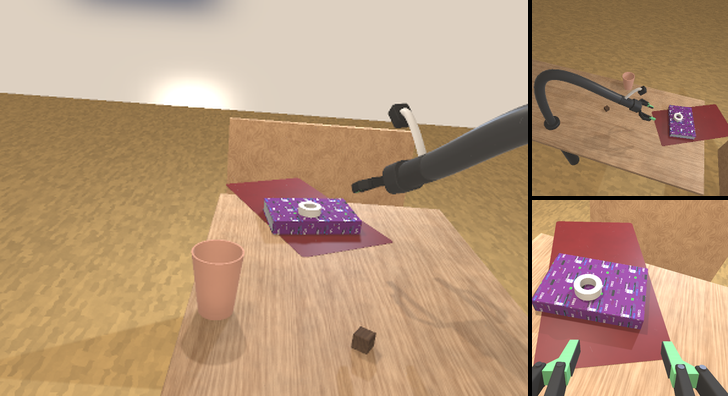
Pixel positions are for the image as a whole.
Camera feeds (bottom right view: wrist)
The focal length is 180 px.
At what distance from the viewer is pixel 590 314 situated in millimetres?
346

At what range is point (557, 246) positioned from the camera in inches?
19.47

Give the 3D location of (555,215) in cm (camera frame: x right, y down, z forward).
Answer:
(-73.7, -81.8, 177.9)

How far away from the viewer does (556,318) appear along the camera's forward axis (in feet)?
1.160

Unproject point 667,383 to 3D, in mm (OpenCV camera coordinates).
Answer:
(62, 142, 308)

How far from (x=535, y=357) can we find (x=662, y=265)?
2.478 feet

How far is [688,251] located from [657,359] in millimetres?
637

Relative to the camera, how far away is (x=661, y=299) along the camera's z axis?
424 mm

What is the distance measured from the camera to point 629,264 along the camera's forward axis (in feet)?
1.593

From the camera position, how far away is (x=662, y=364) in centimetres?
32.8

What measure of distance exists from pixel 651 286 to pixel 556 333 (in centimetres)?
23.7

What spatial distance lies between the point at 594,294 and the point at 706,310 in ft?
0.835

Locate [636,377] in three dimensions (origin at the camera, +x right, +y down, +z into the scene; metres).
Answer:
(0.011, 0.133, 0.306)

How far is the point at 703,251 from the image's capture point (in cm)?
81.8

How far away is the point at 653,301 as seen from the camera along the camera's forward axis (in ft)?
1.361

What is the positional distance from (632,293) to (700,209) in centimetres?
52.3

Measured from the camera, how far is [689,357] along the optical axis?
34.4 cm
